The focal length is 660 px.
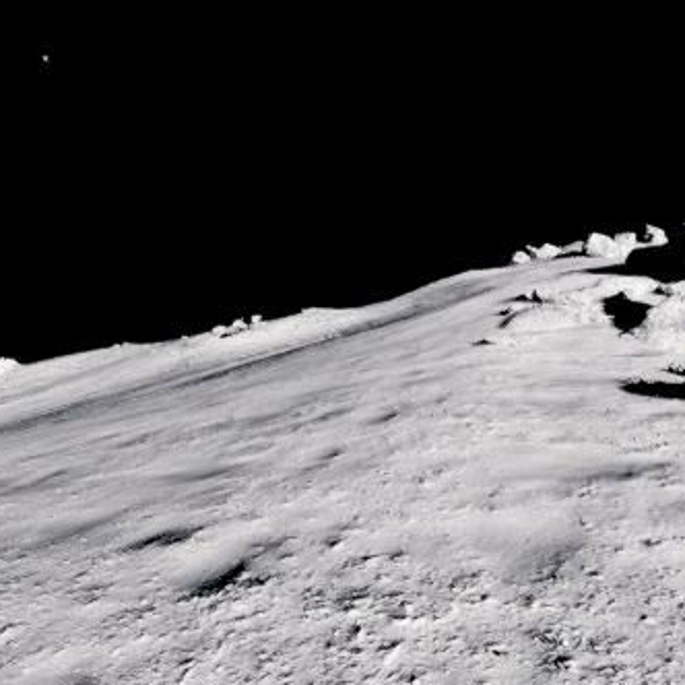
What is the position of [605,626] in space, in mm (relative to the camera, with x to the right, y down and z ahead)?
(1390, 1525, 3735)

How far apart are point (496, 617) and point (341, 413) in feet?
17.8

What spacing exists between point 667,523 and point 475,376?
541 cm

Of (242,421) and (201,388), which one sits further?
(201,388)

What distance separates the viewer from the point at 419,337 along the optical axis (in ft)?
50.6

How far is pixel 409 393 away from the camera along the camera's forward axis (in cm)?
970

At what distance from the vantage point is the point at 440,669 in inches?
136

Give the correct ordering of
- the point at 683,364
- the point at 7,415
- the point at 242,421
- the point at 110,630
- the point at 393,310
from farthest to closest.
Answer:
the point at 393,310 → the point at 7,415 → the point at 683,364 → the point at 242,421 → the point at 110,630

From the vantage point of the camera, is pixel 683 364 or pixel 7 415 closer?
pixel 683 364

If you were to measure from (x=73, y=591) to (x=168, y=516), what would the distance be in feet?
4.50

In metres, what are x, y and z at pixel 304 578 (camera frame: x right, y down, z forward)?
(-0.27, 1.58, 4.45)

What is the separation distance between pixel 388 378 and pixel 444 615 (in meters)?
7.31

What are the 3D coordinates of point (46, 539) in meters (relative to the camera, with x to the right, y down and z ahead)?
(-2.74, 1.82, 5.91)

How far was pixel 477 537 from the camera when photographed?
4869 mm

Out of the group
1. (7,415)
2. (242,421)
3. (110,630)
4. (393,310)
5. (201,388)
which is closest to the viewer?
(110,630)

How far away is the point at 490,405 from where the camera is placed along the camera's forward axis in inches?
333

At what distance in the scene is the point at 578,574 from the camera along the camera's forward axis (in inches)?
169

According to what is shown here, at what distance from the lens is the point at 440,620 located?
389cm

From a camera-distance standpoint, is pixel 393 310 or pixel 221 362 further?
pixel 393 310

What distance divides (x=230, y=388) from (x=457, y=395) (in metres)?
6.64

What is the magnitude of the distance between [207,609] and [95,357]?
60.7 meters

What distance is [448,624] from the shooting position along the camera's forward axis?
385 cm

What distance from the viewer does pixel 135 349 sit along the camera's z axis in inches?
2440
